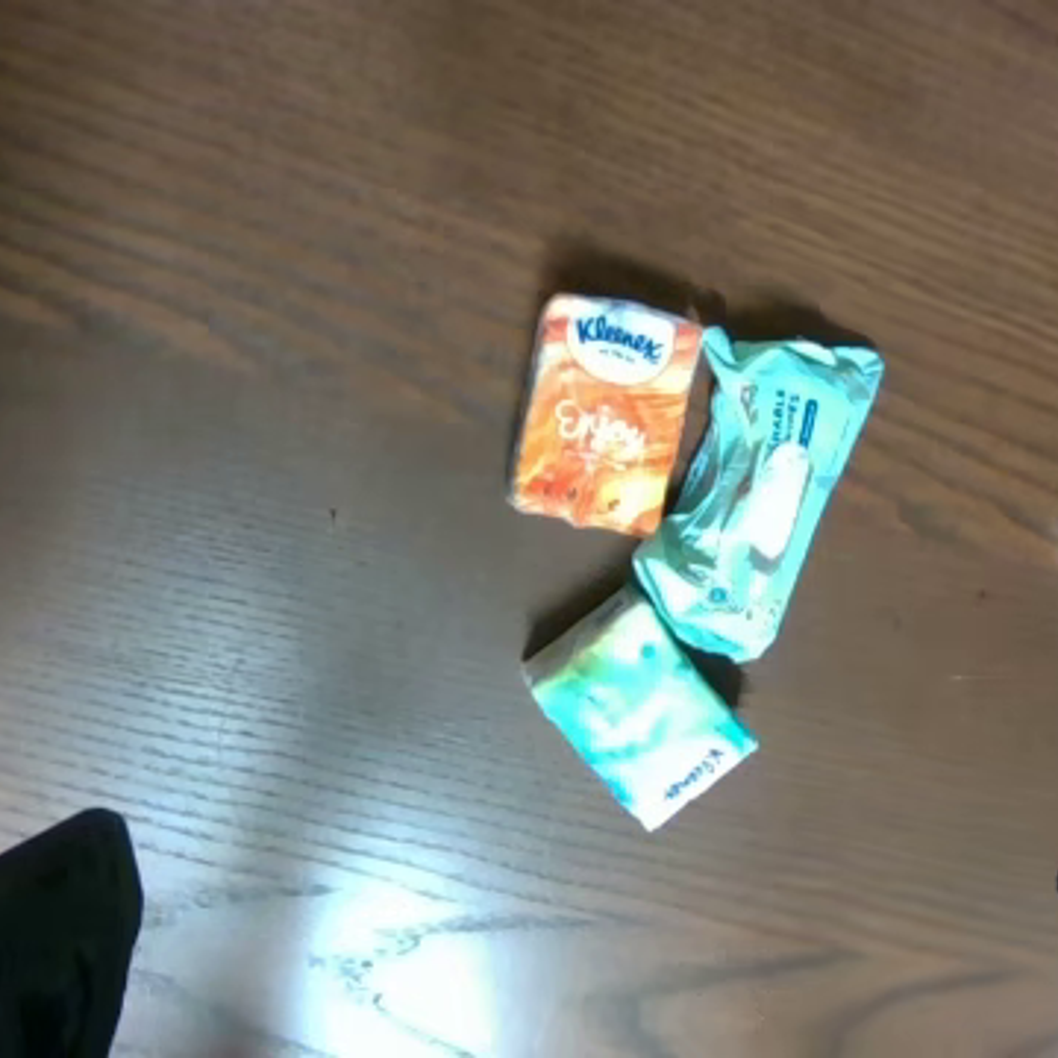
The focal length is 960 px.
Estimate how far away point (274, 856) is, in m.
0.35
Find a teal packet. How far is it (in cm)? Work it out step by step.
Pixel: (718, 559)
Edge pixels: (700, 646), (798, 341)
Span in pixels = √((798 − 700)² + (646 − 341)²) = 320 px
Real span ≈ 11.1 cm
Distance from the camera = focal length × real span / span in pixels = 960 × 11.1 / 320 = 33.3 cm
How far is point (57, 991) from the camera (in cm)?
8.6
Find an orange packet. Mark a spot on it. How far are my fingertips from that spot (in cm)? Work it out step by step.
Where the fingertips would meet: pixel (584, 869), depth ≈ 9.5 cm
Orange packet: pixel (621, 351), depth ≈ 31.1 cm
Ahead = object depth − fingertip depth = 31.1 − 9.5 = 21.6 cm
Right of the fingertips ≈ 1.0 cm
Down from the fingertips ≈ -9.2 cm
Straight-line distance = √(ahead² + right² + down²) = √(21.6² + 1.0² + (-9.2)²) = 23.5 cm
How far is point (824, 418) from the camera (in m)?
0.33
